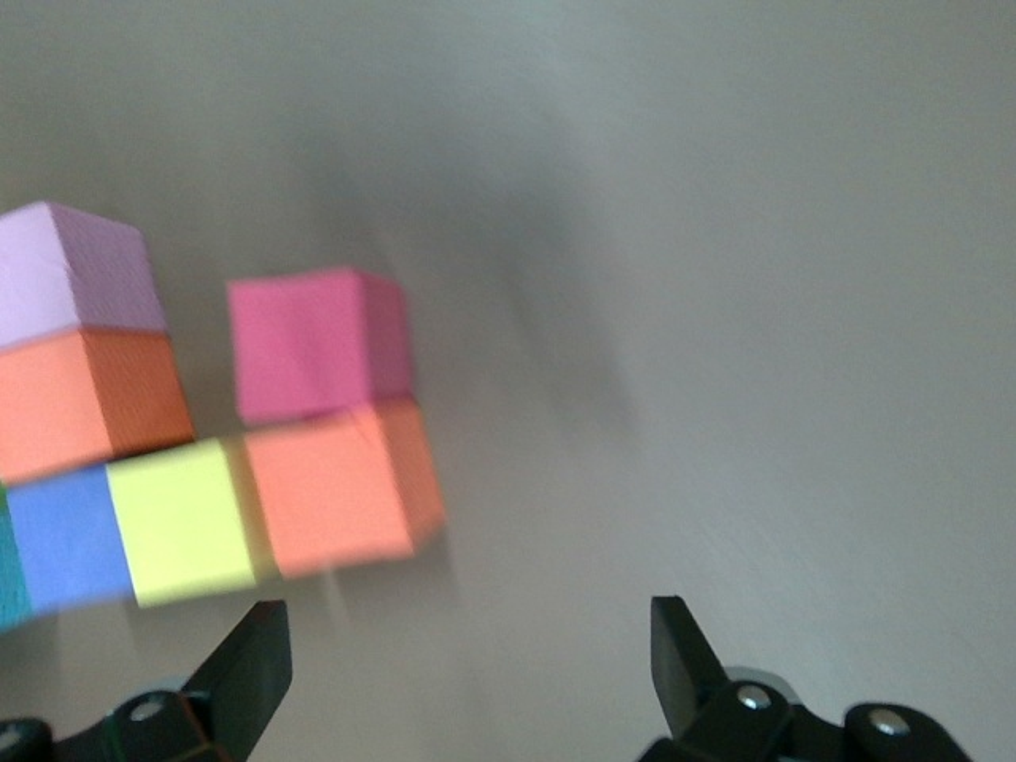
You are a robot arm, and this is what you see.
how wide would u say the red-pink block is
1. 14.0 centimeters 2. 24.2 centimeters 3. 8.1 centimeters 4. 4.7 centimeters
3.
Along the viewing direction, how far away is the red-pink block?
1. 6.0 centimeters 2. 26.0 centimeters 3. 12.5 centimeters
2.
